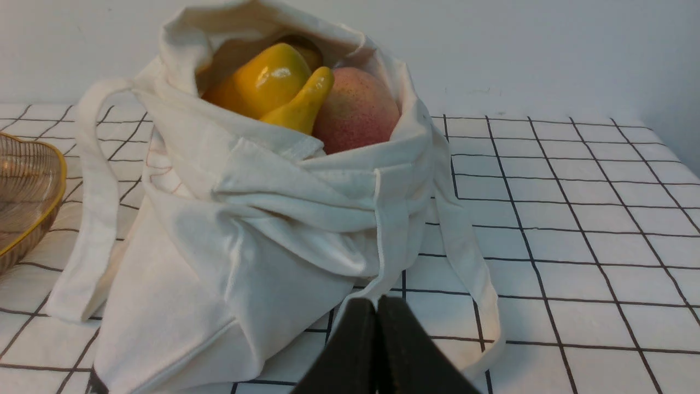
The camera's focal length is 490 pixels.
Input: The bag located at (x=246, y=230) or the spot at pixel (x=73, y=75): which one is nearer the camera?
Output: The bag located at (x=246, y=230).
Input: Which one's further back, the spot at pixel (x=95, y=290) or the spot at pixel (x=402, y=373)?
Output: The spot at pixel (x=95, y=290).
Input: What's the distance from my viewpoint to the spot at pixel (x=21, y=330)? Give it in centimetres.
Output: About 31.2 centimeters.
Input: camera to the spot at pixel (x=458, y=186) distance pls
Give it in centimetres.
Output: About 46.2 centimeters.
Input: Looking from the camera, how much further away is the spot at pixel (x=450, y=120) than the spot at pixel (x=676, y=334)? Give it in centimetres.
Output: About 24.6 centimeters.
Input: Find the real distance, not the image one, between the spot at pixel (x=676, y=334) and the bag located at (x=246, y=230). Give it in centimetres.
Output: About 28.5 centimeters.
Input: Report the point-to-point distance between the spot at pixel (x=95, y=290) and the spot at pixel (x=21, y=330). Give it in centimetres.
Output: About 4.9 centimeters.
